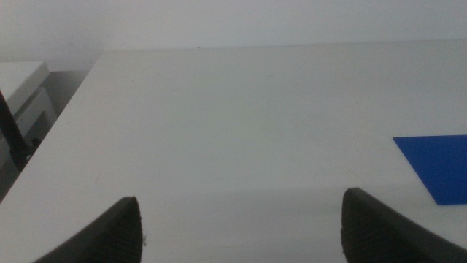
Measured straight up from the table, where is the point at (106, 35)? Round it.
The point at (106, 35) is 3 centimetres above the table.
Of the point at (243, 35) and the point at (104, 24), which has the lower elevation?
Of the point at (243, 35) and the point at (104, 24), the point at (243, 35) is lower.
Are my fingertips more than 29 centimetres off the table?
Nope.
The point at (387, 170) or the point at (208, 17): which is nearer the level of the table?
The one that's lower is the point at (387, 170).
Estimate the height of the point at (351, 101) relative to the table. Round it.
Measured up from the table, the point at (351, 101) is at 0 centimetres.
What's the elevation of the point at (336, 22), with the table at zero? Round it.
Relative to the table, the height of the point at (336, 22) is 4 centimetres.
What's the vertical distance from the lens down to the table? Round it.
The lens's height over the table is 22 centimetres.
